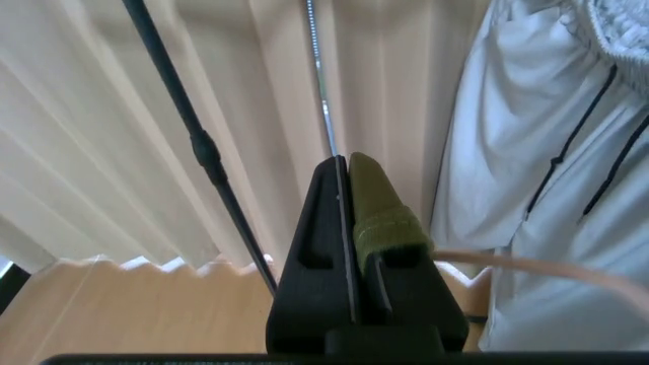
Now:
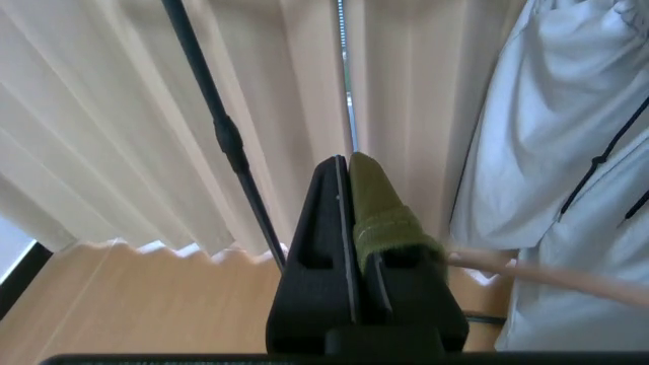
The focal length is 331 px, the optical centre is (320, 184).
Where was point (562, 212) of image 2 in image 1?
[528, 211]
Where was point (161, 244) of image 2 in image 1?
[145, 260]
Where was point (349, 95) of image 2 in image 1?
[325, 104]
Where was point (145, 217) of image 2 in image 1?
[127, 233]
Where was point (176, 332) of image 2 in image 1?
[163, 348]
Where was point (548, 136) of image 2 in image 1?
[512, 139]
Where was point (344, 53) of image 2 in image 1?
[317, 62]
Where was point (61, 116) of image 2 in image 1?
[36, 134]
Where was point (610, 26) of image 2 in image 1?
[558, 37]
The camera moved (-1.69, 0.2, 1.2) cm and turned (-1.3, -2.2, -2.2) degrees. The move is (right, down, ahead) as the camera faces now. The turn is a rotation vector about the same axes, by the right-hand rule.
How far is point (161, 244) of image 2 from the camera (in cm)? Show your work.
Match in image 1: (145, 260)
Lens distortion: small
Without the rotation = (145, 260) rotated by (1.3, 2.2, 2.2) degrees = (159, 244)
Parallax in x = 159 - 161 = -2 px, too small to triangulate
Depth ≈ 137.5 cm
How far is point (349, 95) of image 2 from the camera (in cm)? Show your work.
Match in image 1: (325, 104)
Lens distortion: small
Without the rotation = (325, 104) rotated by (1.3, 2.2, 2.2) degrees = (341, 96)
Parallax in x = 341 - 349 = -8 px, too small to triangulate
Depth ≈ 66.2 cm
